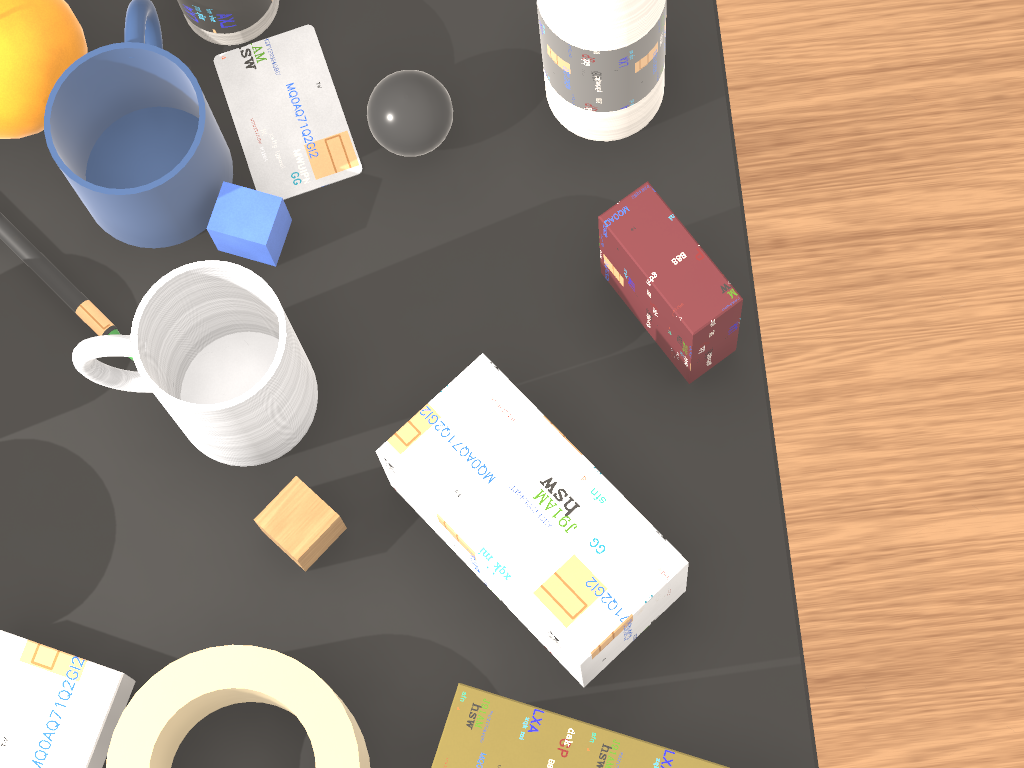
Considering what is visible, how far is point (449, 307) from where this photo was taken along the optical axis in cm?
118.2

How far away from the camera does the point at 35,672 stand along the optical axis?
3.666ft

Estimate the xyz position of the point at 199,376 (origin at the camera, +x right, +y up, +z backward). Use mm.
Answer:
(-153, 4, -1176)

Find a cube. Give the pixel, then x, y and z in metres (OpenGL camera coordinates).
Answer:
(300, 523), at (-0.100, -0.066, -1.128)

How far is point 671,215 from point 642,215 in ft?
0.044

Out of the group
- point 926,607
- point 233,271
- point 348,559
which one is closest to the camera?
point 233,271

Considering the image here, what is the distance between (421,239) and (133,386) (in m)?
0.161

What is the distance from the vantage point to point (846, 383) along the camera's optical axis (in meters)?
2.122

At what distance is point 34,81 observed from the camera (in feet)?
3.801

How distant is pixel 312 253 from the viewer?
1193mm

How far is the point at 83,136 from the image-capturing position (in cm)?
119.2

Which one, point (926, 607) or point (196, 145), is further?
point (926, 607)

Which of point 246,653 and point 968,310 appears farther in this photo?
point 968,310

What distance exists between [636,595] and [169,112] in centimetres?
35.7

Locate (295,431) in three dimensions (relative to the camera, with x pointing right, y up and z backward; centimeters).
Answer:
(-10.4, -2.3, -115.1)

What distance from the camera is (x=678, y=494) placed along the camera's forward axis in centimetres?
115.2

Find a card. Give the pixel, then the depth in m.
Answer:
[288,114], 1.212 m

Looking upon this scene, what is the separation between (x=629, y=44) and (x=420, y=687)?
1.039ft

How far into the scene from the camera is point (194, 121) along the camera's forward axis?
121.1 centimetres
